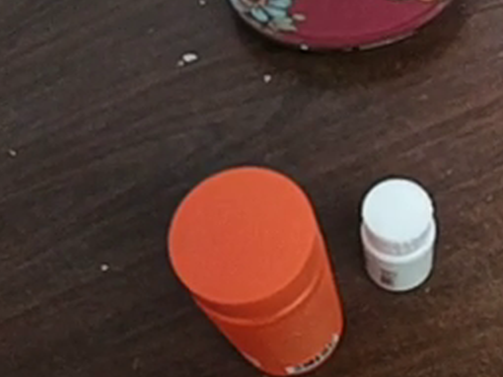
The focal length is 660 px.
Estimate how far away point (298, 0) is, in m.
0.41
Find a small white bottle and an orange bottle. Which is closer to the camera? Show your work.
Small white bottle: at (397, 216), depth ~ 27.3 cm
Orange bottle: at (247, 249), depth ~ 21.9 cm
Comparison: 21.9 < 27.3
Closer: orange bottle
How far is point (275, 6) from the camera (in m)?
0.41
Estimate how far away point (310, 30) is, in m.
0.39
